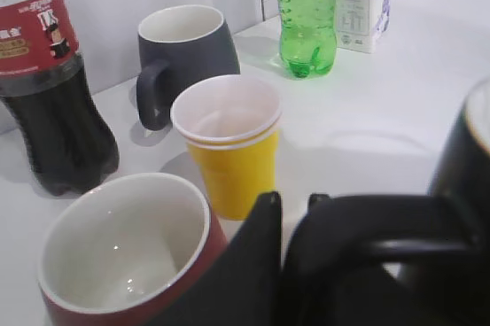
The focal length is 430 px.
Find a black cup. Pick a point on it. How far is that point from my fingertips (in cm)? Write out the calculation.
Where the fingertips would meet: at (293, 236), depth ≈ 12.0 cm
Black cup: at (186, 43), depth ≈ 36.4 cm
Ahead = object depth - fingertip depth = 36.4 - 12.0 = 24.4 cm
Right of the fingertips ≈ -8.4 cm
Down from the fingertips ≈ -8.9 cm
Total distance = √(ahead² + right² + down²) = √(24.4² + (-8.4)² + (-8.9)²) = 27.3 cm
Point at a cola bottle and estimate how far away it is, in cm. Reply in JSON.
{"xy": [72, 149], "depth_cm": 31.9}
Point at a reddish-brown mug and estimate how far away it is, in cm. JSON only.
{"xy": [128, 247], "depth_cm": 25.2}
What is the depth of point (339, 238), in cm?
7.0
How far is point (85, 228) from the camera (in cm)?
22.3
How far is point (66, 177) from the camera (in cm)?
32.7
